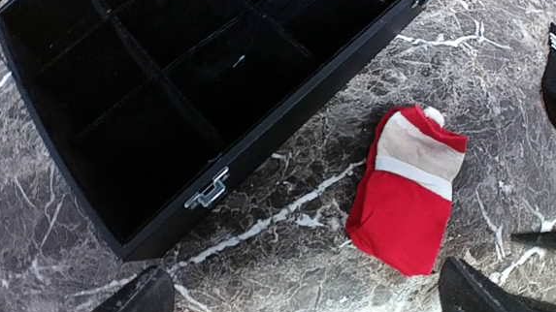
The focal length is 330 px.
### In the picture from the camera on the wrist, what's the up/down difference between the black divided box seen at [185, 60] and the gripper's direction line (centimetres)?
Up 2.8 cm

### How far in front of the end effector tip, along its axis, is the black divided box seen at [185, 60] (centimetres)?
15.3 cm

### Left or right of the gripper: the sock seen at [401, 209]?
Right

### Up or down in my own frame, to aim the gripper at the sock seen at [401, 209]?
Down

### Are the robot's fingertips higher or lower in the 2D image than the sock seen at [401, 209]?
Lower

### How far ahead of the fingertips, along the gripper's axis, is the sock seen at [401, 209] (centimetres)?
11.6 cm

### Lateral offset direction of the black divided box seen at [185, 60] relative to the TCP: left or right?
Left

